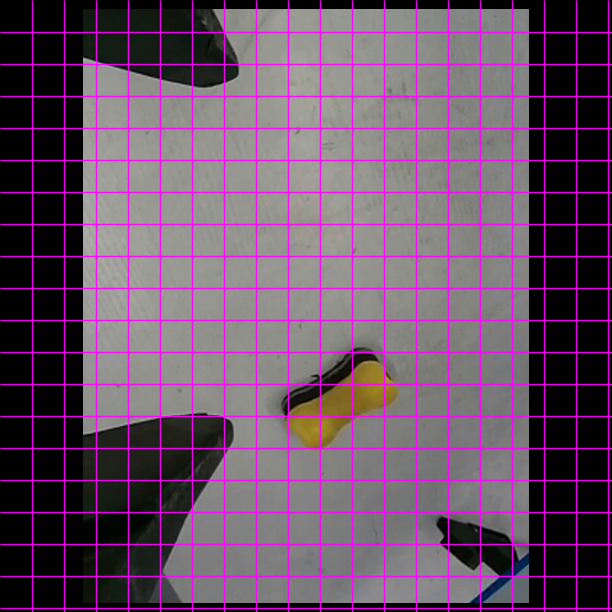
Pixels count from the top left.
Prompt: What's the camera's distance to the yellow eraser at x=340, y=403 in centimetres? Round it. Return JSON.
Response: {"result_cm": 39}

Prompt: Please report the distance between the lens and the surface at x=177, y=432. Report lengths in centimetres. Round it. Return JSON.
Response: {"result_cm": 13}

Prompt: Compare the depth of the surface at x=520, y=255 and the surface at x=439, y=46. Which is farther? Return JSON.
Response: {"result": "surface at x=520, y=255"}

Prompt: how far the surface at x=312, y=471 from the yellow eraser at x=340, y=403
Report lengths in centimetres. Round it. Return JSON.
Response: {"result_cm": 7}

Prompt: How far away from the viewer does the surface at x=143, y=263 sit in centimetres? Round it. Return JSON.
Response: {"result_cm": 34}

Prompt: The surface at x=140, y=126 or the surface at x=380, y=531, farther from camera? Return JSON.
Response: {"result": "surface at x=380, y=531"}

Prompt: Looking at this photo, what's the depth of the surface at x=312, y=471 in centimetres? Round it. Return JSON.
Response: {"result_cm": 44}

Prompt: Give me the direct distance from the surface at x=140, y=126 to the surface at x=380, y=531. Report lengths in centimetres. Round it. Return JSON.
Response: {"result_cm": 35}

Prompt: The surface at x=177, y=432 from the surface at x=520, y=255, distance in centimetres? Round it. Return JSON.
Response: {"result_cm": 32}

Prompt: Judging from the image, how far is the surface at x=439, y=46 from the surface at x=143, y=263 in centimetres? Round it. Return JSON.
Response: {"result_cm": 20}

